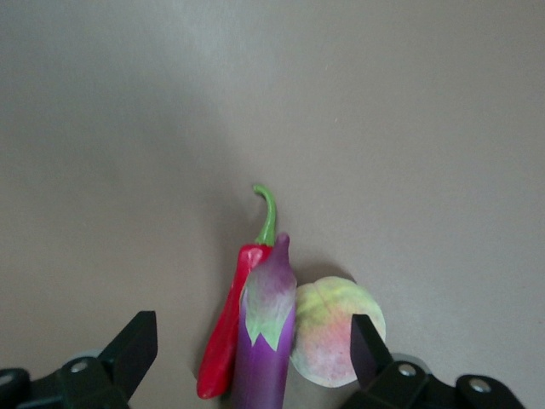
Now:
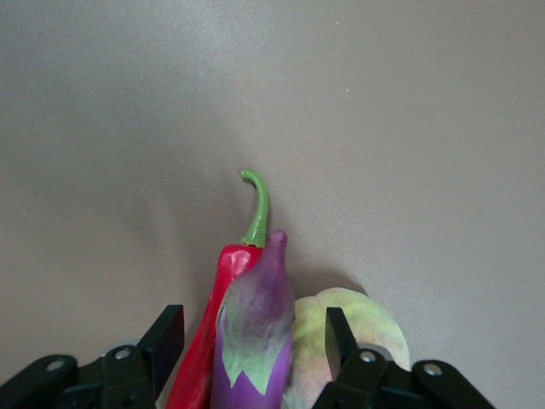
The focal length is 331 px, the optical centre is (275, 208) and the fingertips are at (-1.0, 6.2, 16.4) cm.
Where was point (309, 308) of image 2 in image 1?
[308, 292]
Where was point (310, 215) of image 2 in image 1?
[309, 219]
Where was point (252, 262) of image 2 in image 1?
[264, 257]
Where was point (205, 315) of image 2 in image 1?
[228, 297]
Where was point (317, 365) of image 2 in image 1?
[314, 331]
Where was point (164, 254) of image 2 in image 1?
[194, 251]
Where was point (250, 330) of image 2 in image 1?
[265, 303]
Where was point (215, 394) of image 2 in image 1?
[240, 351]
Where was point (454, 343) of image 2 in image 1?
[426, 320]
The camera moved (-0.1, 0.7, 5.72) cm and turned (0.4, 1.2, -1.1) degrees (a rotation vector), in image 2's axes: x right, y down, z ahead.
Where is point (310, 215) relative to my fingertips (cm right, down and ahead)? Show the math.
Match in image 1: (309, 219)
Lens distortion: small
Corrected for the turn = (309, 219) rotated by (-0.4, -1.2, 1.1) degrees = (302, 222)
Parallax in x = 302 − 310 = -8 px, too small to triangulate
Depth by eye ≈ 21.8 cm
Right of the camera = (x − centre x) × depth ÷ focal length = (310 − 275) × 21.8 ÷ 331 = 2.3 cm
Down from the camera = (y − centre y) × depth ÷ focal length = (215 − 208) × 21.8 ÷ 331 = 0.5 cm
From the fingertips = (right, down, depth) − fingertips = (2.3, 0.5, 21.8) − (-1.0, 6.2, 16.4) = (3.3, -5.7, 5.4) cm
Between the fingers? no
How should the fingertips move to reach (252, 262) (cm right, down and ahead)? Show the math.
Match in image 1: (264, 257)
Lens distortion: small
Corrected for the turn = (264, 257) rotated by (-0.4, -1.2, 1.1) degrees = (256, 259)
Parallax in x = 256 − 252 = 4 px, too small to triangulate
Depth by eye ≈ 18.4 cm
Right of the camera = (x − centre x) × depth ÷ focal length = (252 − 275) × 18.4 ÷ 331 = -1.3 cm
Down from the camera = (y − centre y) × depth ÷ focal length = (262 − 208) × 18.4 ÷ 331 = 3.0 cm
From the fingertips = (right, down, depth) − fingertips = (-1.3, 3.0, 18.4) − (-1.0, 6.2, 16.4) = (-0.3, -3.2, 2.0) cm
Between the fingers? no
